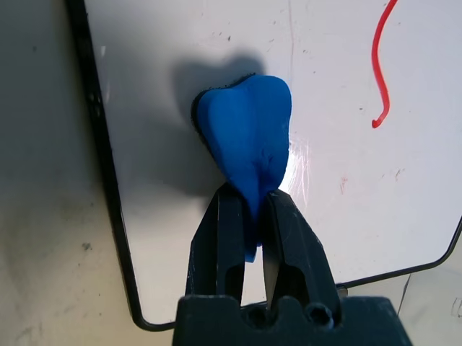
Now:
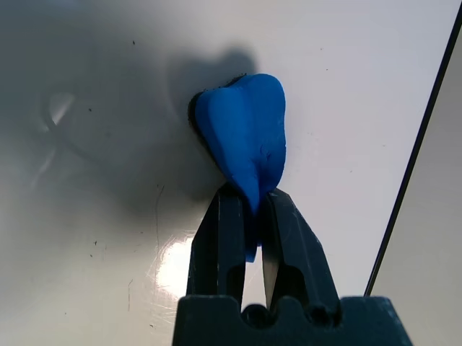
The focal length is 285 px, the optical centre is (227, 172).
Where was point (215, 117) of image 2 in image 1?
moved
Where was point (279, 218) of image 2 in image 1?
on the gripper
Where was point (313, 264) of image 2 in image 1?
on the gripper
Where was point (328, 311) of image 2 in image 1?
on the gripper
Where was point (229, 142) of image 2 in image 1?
moved
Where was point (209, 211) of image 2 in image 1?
on the gripper
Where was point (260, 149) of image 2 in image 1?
moved
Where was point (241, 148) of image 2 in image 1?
moved
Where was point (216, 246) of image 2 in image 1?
on the gripper
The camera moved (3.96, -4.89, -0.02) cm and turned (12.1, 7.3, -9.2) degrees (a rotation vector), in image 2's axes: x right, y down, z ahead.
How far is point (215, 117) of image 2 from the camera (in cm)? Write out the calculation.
Same point in image 1: it moved, so can't triangulate
Depth ≈ 10.0 cm
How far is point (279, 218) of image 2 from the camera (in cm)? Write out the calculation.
Same point in image 1: it moves with the camera, so can't triangulate
Depth ≈ 9.5 cm
